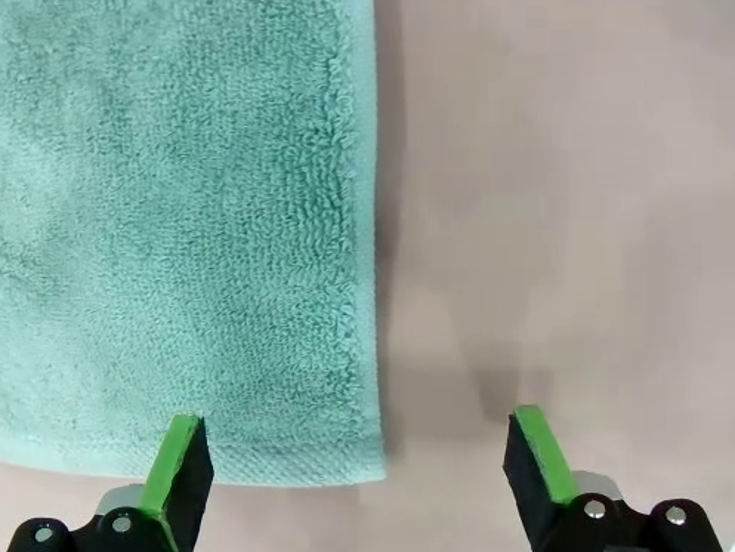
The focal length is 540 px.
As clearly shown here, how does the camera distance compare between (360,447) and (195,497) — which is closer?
(195,497)

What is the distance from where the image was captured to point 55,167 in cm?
12.9

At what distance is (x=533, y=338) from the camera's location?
0.470 ft

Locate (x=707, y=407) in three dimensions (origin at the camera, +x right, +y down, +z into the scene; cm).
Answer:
(11.4, 4.4, 15.1)

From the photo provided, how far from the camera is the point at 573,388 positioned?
14.8cm

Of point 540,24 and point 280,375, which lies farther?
point 280,375

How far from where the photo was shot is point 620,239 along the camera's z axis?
0.132 m

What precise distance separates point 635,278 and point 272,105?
106 millimetres

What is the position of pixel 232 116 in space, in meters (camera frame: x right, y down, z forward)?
(-0.033, -0.039, 0.124)

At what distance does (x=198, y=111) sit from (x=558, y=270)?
10.0 cm

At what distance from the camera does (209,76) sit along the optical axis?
0.120m

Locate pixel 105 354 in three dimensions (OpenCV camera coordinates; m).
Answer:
(-0.079, 0.024, 0.149)

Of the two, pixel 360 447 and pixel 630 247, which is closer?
pixel 630 247

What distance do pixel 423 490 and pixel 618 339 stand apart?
0.077 meters

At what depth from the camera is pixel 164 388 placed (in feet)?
0.499

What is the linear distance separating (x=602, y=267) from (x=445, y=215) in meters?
0.046

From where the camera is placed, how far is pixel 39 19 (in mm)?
114

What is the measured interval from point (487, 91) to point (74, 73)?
0.106 metres

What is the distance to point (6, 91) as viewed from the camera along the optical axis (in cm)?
12.1

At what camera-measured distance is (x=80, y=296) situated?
0.466 ft

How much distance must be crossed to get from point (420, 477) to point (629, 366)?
0.239ft
